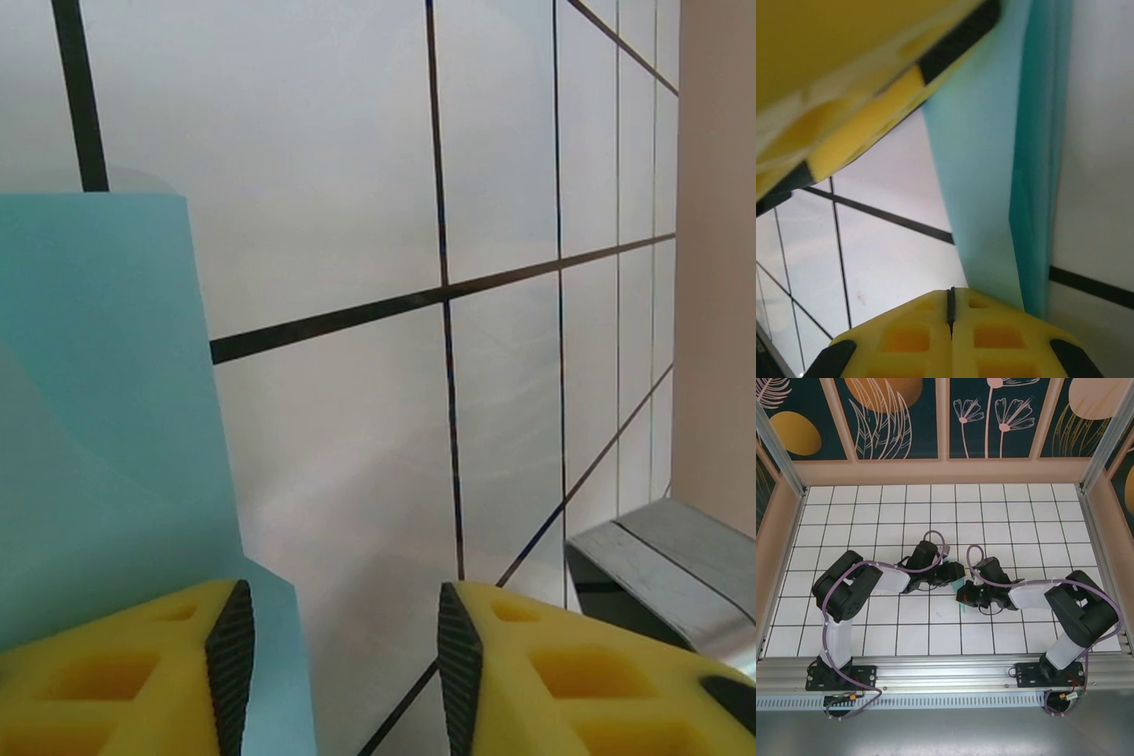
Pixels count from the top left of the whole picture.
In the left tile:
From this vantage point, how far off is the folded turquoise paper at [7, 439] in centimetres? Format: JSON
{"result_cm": 7.1}
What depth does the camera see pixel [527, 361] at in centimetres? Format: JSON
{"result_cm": 22.3}
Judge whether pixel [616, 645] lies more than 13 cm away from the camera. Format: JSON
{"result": false}
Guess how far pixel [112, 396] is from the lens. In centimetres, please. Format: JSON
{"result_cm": 8.3}
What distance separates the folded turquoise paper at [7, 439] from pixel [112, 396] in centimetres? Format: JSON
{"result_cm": 1.5}
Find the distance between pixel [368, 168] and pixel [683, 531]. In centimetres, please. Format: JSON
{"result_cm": 9.3}
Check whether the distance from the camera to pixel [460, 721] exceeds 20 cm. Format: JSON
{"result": false}
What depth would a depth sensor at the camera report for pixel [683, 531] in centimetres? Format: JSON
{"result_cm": 11.1}
